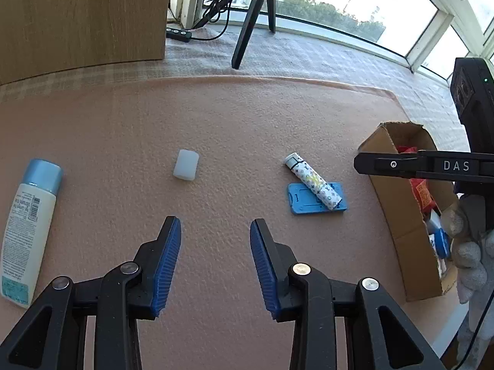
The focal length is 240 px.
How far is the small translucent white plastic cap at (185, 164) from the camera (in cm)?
24.8
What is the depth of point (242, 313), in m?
0.181
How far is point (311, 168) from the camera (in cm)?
26.5
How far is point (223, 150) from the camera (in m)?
0.267
